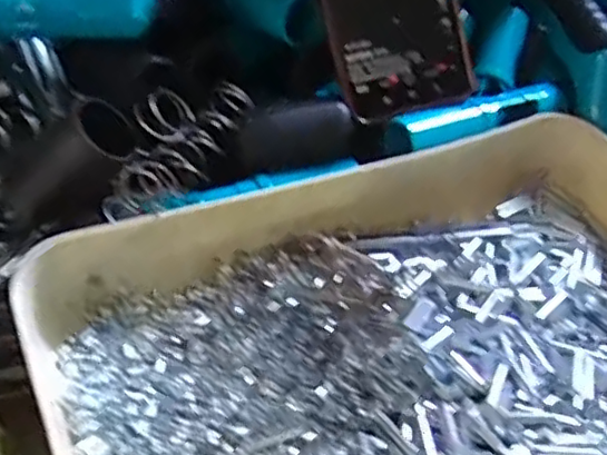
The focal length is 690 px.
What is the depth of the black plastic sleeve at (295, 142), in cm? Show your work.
Endpoints: (237, 144), (355, 127)
Actual size ≈ 6.4 cm
Apparent size = √((355 − 237)² + (144 − 127)²) = 119 px
Distance = focal length × actual size / apparent size = 690 × 6.4 / 119 = 37.1 cm
